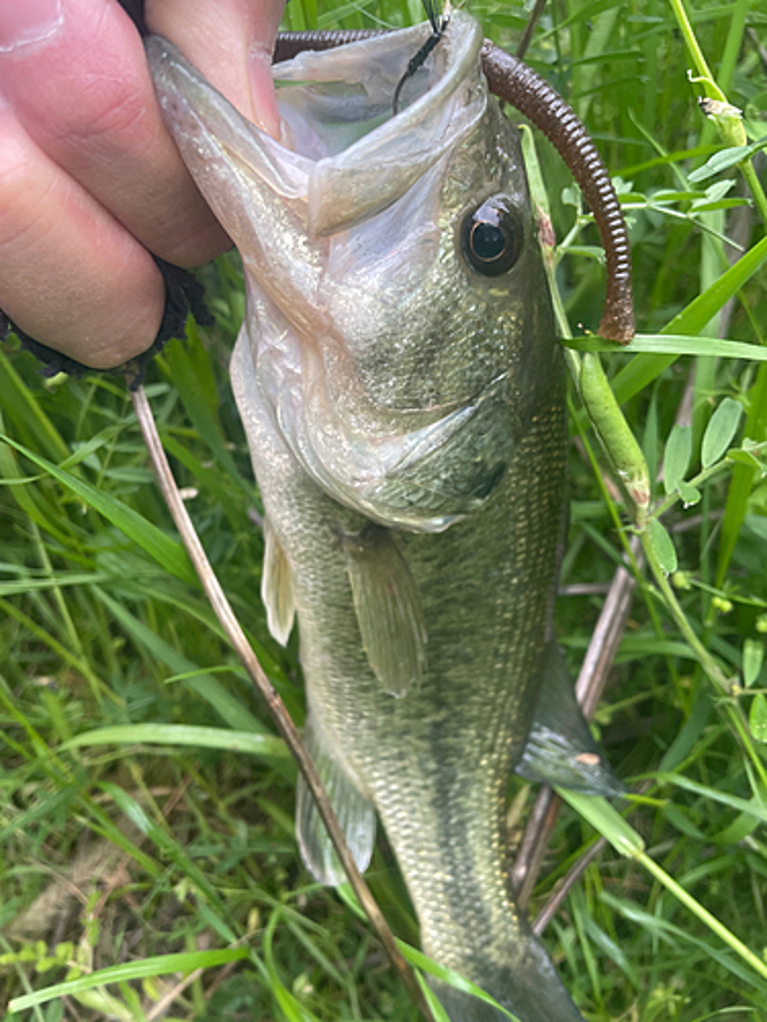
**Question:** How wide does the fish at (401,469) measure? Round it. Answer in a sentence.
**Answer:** The real width of the fish at (401,469) is roughly 8 centimetres.

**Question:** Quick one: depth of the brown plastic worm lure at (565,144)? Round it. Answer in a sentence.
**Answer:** As far as I can tell, the brown plastic worm lure at (565,144) is 22 centimetres from the camera.

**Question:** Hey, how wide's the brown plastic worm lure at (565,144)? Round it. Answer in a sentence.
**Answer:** From the image, the width of the brown plastic worm lure at (565,144) is estimated at 1 centimetre.

